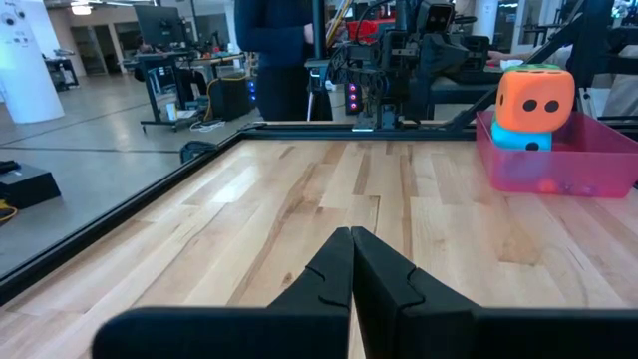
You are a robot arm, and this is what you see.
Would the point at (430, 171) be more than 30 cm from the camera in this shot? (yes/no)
yes

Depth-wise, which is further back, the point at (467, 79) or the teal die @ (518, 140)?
the point at (467, 79)

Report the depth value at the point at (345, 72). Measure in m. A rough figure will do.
0.85 m

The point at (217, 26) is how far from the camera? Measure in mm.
5075 mm

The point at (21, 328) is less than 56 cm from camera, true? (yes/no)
yes

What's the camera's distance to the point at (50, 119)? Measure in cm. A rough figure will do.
526 cm

